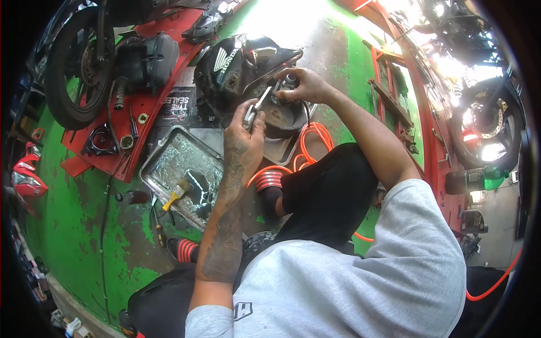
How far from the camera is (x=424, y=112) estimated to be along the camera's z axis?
1.366ft

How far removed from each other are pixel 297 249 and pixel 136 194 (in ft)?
2.04

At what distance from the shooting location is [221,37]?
81.1 centimetres

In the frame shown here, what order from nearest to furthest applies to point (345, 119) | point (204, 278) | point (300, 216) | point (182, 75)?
point (204, 278)
point (345, 119)
point (300, 216)
point (182, 75)

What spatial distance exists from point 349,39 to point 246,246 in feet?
5.83

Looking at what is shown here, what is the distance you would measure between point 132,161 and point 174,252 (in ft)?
1.30

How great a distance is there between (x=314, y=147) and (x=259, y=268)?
66.8cm

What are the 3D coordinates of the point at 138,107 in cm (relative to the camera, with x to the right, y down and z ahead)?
(-49.2, -23.8, 48.6)

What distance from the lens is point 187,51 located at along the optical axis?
58.1 centimetres

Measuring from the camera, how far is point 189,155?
0.67 metres

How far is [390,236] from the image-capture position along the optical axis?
18.4 centimetres

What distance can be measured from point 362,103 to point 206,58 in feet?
3.29

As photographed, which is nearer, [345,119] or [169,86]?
[345,119]

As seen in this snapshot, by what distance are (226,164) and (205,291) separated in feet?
0.81

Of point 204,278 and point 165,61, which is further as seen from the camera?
point 165,61

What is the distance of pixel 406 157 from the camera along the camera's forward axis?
0.801ft

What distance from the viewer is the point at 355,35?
1176mm

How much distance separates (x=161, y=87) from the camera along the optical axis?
1.670 ft

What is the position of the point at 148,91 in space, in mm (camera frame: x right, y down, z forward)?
(-445, -292, 473)

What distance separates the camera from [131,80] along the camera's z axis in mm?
425

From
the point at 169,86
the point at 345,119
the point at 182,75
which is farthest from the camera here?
the point at 182,75

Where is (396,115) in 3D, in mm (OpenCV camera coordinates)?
(953, -414, 990)
